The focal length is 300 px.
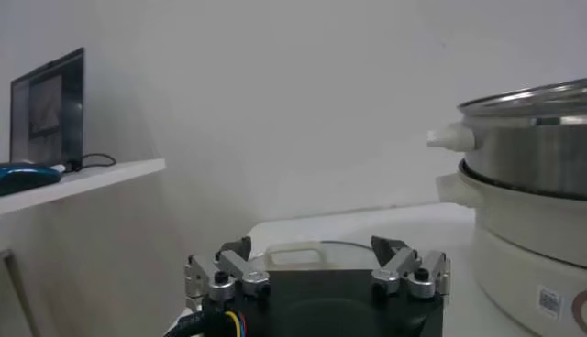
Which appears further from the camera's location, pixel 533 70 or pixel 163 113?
pixel 163 113

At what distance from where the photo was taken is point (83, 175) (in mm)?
450

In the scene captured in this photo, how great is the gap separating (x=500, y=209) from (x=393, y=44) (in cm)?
44.3

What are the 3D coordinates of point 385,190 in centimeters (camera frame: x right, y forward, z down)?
(19.9, 67.1, 4.2)

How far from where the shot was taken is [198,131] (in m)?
0.731

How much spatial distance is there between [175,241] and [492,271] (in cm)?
74.1

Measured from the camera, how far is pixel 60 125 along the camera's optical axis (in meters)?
0.648

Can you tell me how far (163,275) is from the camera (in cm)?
85.0

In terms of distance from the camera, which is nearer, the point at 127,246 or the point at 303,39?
the point at 303,39

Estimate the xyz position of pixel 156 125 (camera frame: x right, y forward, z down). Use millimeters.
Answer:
(-350, 750, -116)

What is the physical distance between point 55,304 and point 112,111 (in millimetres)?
692

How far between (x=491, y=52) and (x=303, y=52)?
368mm

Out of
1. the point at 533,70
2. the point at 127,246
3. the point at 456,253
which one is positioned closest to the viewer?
the point at 456,253

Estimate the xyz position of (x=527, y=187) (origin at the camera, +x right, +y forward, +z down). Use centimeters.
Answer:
(18.7, 24.1, 1.3)

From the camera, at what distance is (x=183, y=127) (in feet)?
2.417

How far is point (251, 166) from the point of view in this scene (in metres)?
0.723

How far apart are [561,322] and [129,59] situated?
0.879 meters

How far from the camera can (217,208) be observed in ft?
2.514

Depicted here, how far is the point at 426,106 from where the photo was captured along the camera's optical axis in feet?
2.026

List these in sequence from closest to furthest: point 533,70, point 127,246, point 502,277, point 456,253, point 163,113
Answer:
1. point 502,277
2. point 456,253
3. point 533,70
4. point 163,113
5. point 127,246

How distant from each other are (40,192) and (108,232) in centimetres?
58.1

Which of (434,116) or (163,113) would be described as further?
(163,113)

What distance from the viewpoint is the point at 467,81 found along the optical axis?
0.592 meters
